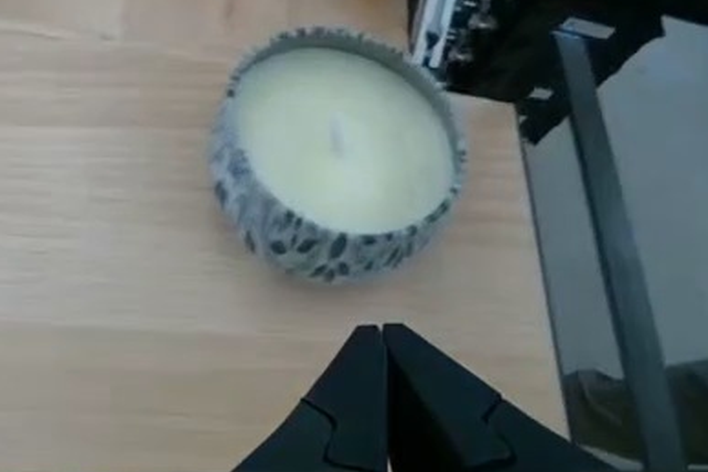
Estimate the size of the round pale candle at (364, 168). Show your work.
Real size ≈ 5.8 cm
Edge pixels: (219, 114), (450, 200)
Size in the image = sqrt((450 - 219)^2 + (200 - 114)^2) = 246 px
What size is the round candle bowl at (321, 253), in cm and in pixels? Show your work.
Real size ≈ 5.9 cm
Edge pixels: (217, 115), (455, 201)
Size in the image = sqrt((455 - 217)^2 + (201 - 115)^2) = 253 px
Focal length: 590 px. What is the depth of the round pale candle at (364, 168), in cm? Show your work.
Distance from the camera = focal length * real size / size in the image = 590 * 5.8 / 246 = 13.9 cm
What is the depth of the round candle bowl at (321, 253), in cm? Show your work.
Distance from the camera = focal length * real size / size in the image = 590 * 5.9 / 253 = 13.8 cm
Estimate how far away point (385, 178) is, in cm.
14.3
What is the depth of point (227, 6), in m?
0.39
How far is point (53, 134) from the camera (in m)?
0.16
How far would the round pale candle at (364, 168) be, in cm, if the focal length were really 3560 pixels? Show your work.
Distance from the camera = focal length * real size / size in the image = 3560 * 5.8 / 246 = 83.9 cm
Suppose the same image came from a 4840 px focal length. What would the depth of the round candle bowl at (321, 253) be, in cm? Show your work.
Distance from the camera = focal length * real size / size in the image = 4840 * 5.9 / 253 = 112.9 cm
